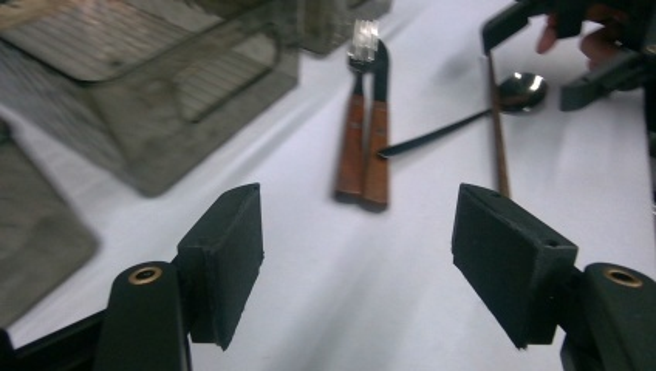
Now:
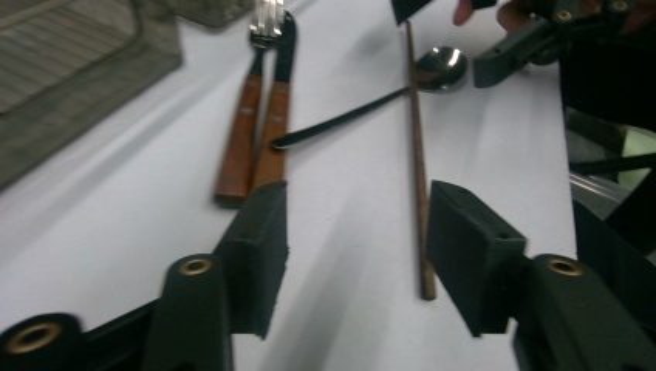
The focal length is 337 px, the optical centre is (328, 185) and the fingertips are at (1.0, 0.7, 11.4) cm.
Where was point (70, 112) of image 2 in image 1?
[225, 121]
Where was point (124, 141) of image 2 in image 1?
[259, 145]
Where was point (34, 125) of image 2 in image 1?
[199, 132]
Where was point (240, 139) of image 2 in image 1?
[352, 148]
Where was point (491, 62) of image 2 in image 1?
[579, 89]
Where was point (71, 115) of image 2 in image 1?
[223, 124]
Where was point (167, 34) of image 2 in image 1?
[292, 62]
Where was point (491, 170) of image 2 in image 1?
[570, 187]
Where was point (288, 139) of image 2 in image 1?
[390, 150]
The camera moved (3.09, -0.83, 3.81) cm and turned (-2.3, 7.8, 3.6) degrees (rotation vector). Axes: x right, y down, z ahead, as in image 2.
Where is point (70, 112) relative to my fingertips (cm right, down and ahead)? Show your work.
Same point in image 1: (225, 121)
Lens distortion: small
With the camera's turn undone = (225, 121) rotated by (2.3, -7.8, -3.6) degrees = (167, 111)
Shift in x = 167 − 70 = 97 px
Pixels from centre = 167 − 328 = -161 px
Depth = (focal length × move right − pixels from centre × move ahead) ÷ shift = (337 × 3.09 − (-161) × 3.81) ÷ 97 = (1041.33 − (-613.41)) ÷ 97 = 1654.74 ÷ 97 = 17.1 cm
Right of the camera ≈ -13.3 cm
Down from the camera ≈ -3.8 cm
From the fingertips = (right, down, depth) − fingertips = (-13.3, -3.8, 17.1) − (1.0, 0.7, 11.4) = (-14.3, -4.5, 5.7) cm
Would the fingertips close on that exact spot? no
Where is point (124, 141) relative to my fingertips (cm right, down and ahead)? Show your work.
Same point in image 1: (259, 145)
Lens distortion: small
With the camera's turn undone = (259, 145) rotated by (2.3, -7.8, -3.6) degrees = (206, 135)
Shift in x = 206 − 124 = 82 px
Pixels from centre = 206 − 328 = -122 px
Depth = (focal length × move right − pixels from centre × move ahead) ÷ shift = (337 × 3.09 − (-122) × 3.81) ÷ 82 = (1041.33 − (-464.82)) ÷ 82 = 1506.15 ÷ 82 = 18.4 cm
Right of the camera = (x − centre x) × depth ÷ focal length = (124 − 328) × 18.4 ÷ 337 = -11.1 cm
Down from the camera = (y − centre y) × depth ÷ focal length = (141 − 185) × 18.4 ÷ 337 = -2.4 cm
From the fingertips = (right, down, depth) − fingertips = (-11.1, -2.4, 18.4) − (1.0, 0.7, 11.4) = (-12.1, -3.1, 7.0) cm
Would the fingertips close on that exact spot? no
